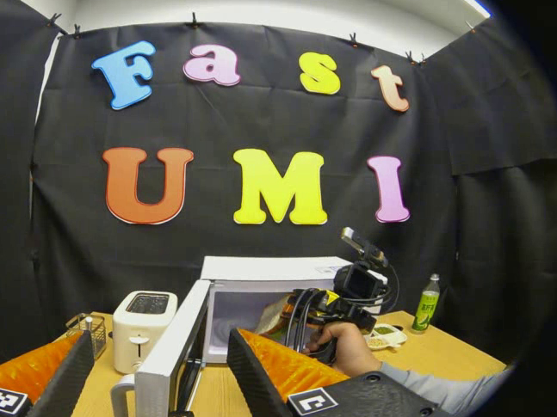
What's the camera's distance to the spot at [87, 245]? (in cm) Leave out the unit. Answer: 76.2
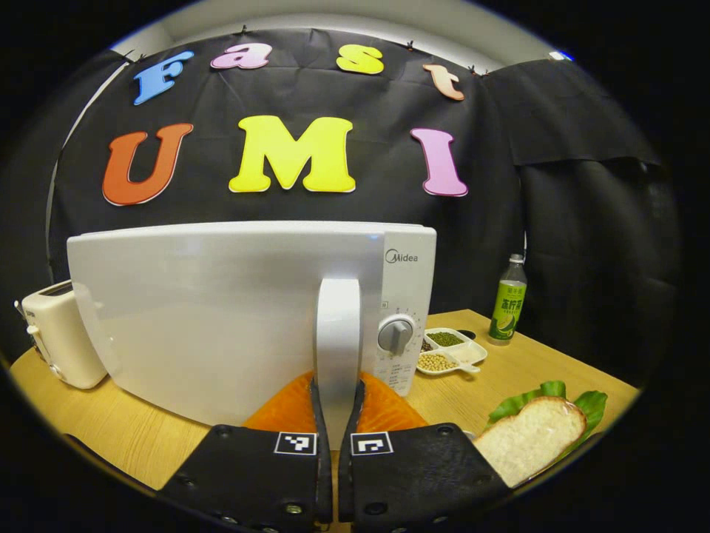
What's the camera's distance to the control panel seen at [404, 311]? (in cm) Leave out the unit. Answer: 23.4
